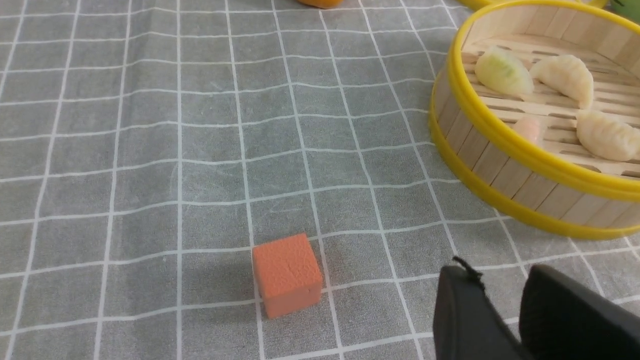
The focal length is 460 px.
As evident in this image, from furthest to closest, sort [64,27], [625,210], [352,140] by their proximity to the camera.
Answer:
[64,27] > [352,140] > [625,210]

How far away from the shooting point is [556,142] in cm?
36.8

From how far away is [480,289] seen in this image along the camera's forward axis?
3.97 inches

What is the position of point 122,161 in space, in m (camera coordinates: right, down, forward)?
(-0.151, -0.014, 0.352)

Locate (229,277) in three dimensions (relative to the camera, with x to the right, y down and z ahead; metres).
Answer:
(-0.060, 0.065, 0.305)

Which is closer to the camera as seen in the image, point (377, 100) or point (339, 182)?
point (339, 182)

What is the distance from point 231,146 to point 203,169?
0.107 ft

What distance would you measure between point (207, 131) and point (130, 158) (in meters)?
0.06

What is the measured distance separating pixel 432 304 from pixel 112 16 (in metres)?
0.40

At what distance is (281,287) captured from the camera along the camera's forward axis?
10.55 inches

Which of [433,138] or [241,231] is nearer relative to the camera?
[241,231]

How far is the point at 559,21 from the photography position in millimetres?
442

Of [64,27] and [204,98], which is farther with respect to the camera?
[64,27]

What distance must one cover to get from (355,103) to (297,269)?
0.628 feet

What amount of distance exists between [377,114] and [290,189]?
0.376ft

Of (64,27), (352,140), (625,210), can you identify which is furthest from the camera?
(64,27)

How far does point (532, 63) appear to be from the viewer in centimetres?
42.8

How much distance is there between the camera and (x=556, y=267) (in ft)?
1.09

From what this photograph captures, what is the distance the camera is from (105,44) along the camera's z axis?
1.408ft

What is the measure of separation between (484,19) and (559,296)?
36.8 centimetres

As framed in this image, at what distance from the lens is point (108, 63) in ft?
1.36

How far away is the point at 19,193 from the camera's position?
0.33 metres

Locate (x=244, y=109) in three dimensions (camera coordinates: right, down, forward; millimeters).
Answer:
(-65, -61, 398)
